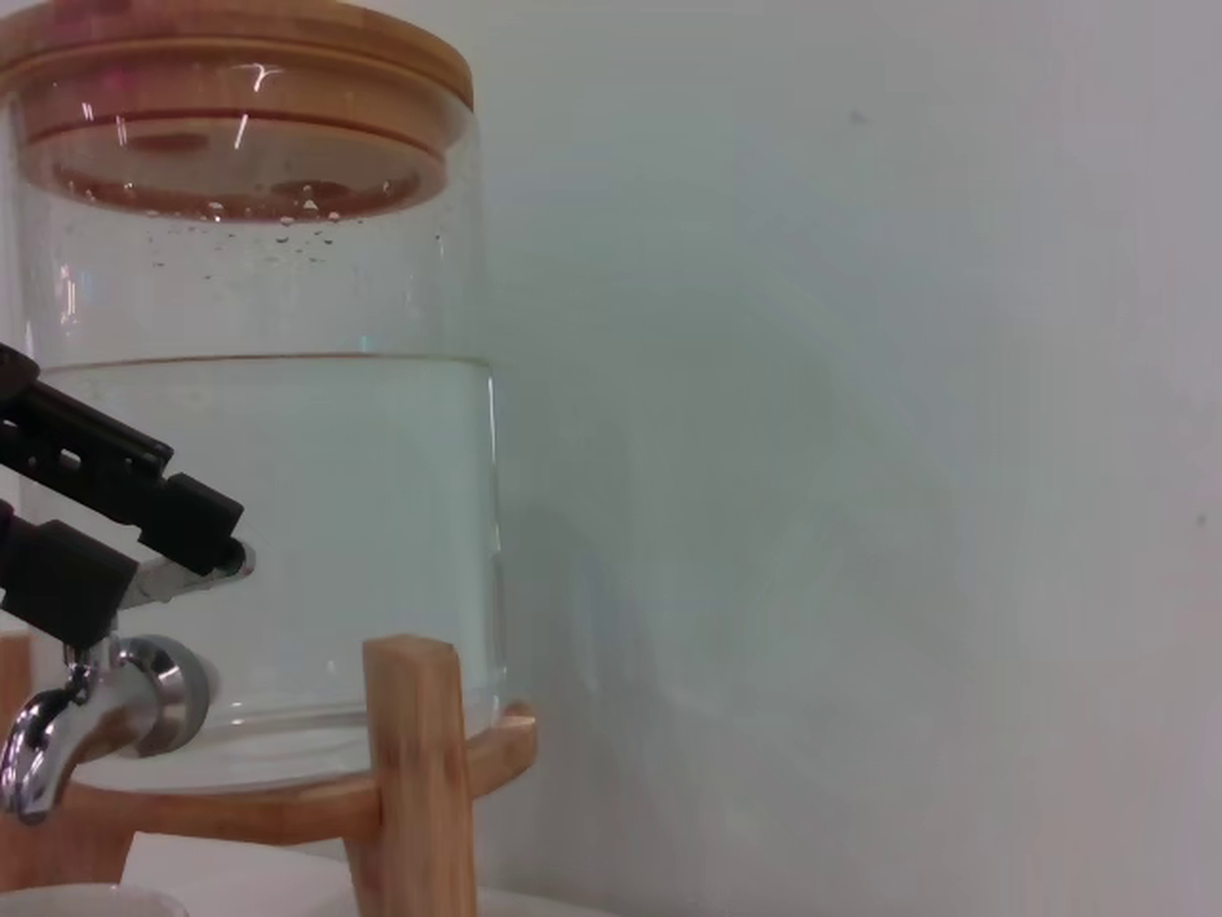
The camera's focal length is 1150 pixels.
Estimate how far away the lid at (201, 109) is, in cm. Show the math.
True size ≈ 13.1 cm
Edge pixels: (16, 109), (466, 109)
Size in pixels = 466 - 16 = 450 px
Distance from the camera = focal length * true size / size in pixels = 1150 * 13.1 / 450 = 33.5 cm
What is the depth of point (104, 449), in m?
0.290
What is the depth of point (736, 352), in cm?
45.7
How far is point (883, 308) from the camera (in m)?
0.425
